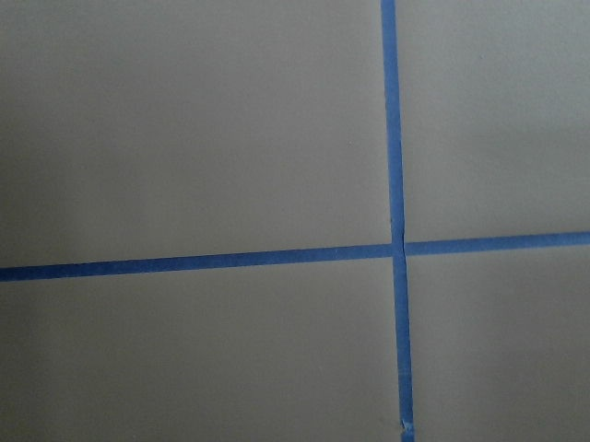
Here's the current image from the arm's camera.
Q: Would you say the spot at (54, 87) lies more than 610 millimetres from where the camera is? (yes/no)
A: No
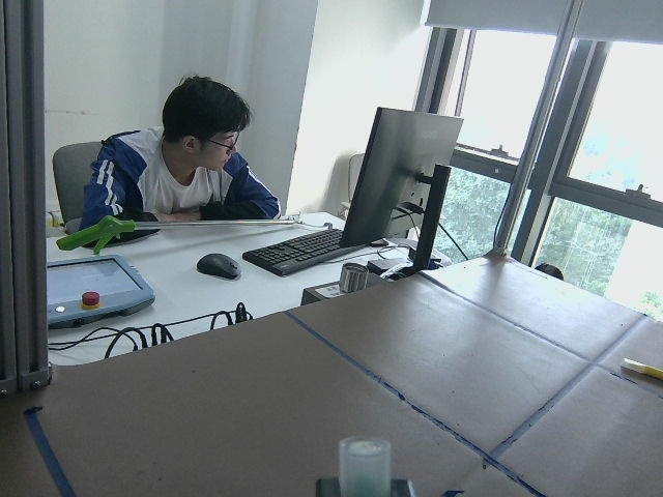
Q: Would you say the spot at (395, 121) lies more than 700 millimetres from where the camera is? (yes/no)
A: Yes
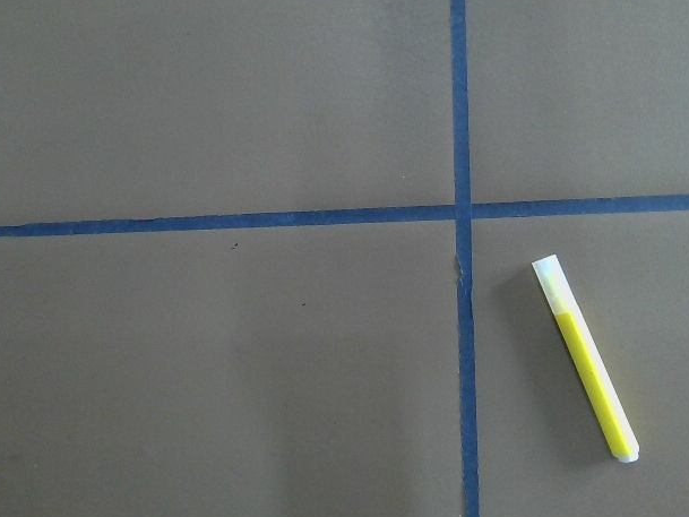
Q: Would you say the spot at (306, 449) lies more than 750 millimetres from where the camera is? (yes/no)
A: No
